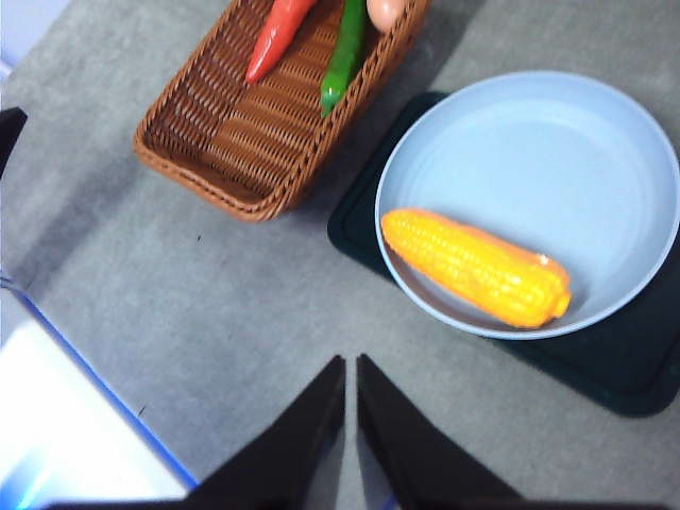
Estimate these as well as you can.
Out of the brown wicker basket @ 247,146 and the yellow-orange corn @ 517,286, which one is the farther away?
the brown wicker basket
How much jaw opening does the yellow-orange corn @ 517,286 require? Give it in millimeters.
45 mm
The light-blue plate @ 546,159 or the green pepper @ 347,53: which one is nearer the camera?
the light-blue plate
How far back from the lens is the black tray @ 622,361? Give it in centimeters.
29.5 cm
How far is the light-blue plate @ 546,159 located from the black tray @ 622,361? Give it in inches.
6.0 in
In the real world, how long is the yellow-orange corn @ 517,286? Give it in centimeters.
13.0 cm
